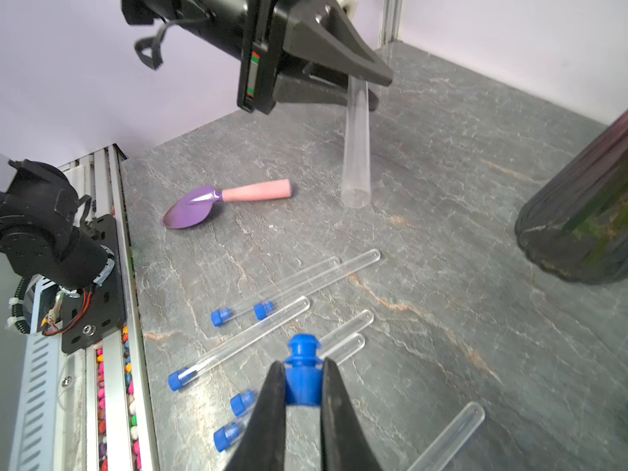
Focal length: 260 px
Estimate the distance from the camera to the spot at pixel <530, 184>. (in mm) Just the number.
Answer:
370
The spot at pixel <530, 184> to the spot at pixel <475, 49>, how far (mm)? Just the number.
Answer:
332
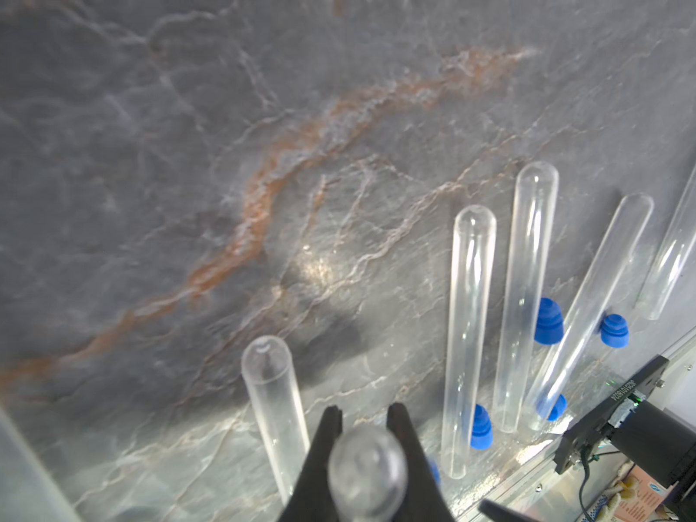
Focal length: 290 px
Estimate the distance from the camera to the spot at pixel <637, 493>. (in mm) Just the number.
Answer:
544
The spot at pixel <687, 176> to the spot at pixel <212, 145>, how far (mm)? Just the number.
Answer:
270
